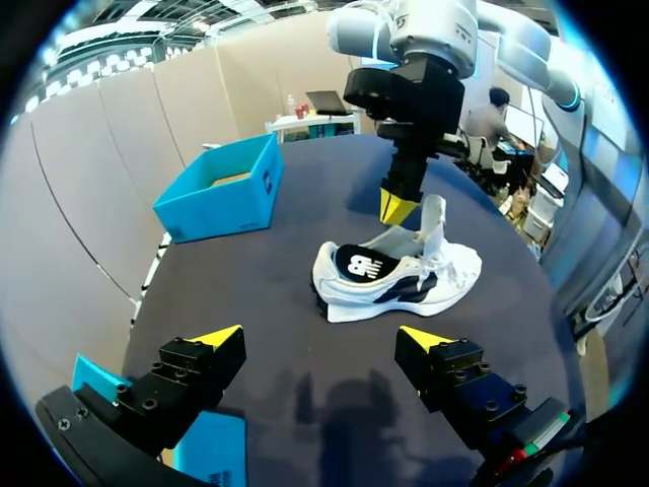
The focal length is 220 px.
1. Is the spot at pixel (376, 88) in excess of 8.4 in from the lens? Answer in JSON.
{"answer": false}
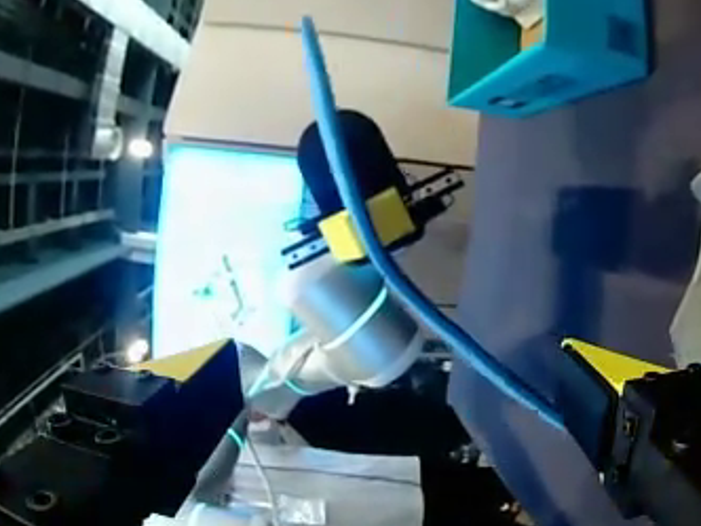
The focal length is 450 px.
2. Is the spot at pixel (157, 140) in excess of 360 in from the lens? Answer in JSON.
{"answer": false}
